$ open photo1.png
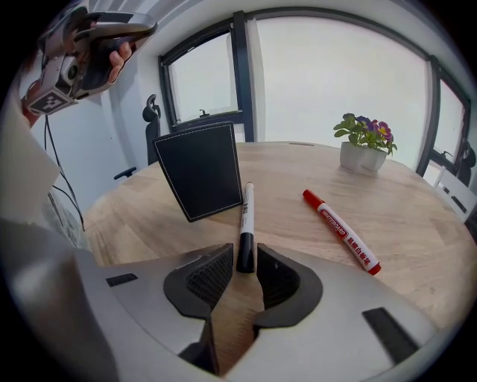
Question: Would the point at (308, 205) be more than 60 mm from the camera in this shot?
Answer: Yes

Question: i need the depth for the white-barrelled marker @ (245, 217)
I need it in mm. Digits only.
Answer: 136

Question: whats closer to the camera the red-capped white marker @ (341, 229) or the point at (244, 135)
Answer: red-capped white marker @ (341, 229)

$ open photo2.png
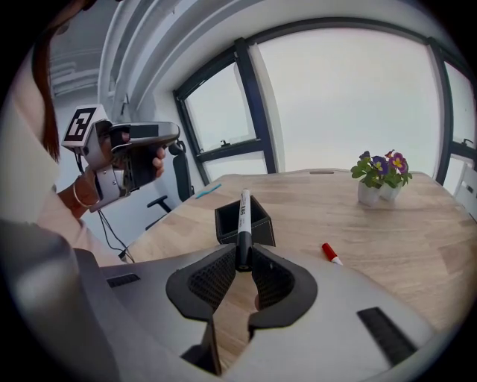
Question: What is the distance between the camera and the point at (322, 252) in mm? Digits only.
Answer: 188

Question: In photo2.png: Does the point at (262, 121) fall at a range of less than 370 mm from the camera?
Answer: No

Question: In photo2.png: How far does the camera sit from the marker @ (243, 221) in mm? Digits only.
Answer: 127

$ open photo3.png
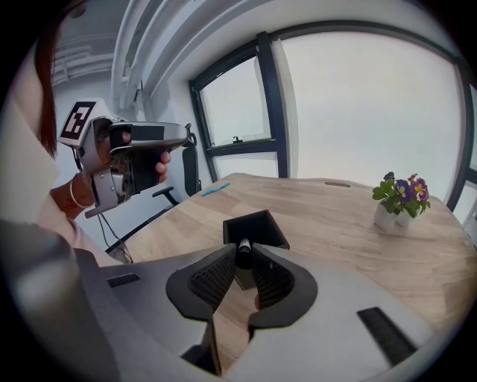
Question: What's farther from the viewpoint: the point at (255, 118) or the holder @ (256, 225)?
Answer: point at (255, 118)

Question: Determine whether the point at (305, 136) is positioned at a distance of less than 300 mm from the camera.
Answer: No

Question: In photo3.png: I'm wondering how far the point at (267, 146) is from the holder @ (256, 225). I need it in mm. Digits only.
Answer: 803

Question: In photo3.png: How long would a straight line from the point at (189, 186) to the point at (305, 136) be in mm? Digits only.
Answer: 1015

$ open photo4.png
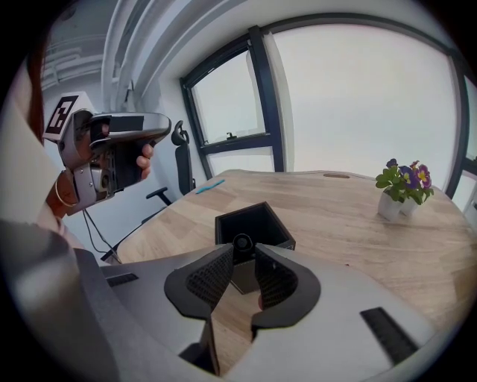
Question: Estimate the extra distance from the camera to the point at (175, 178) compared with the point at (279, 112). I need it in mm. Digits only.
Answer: 688

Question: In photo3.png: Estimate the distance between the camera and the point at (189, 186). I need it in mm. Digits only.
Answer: 929

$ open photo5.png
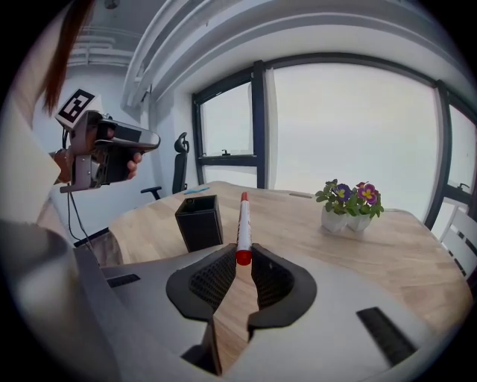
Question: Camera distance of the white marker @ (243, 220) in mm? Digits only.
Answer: 134

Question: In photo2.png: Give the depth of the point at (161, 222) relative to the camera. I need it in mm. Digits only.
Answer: 473

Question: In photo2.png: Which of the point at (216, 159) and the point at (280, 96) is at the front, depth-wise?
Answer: point at (280, 96)

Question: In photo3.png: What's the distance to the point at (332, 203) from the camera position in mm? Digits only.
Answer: 334

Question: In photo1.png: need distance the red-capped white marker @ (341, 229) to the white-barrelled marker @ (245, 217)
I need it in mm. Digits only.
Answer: 116

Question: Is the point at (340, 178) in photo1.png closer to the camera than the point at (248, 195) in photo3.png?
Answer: Yes

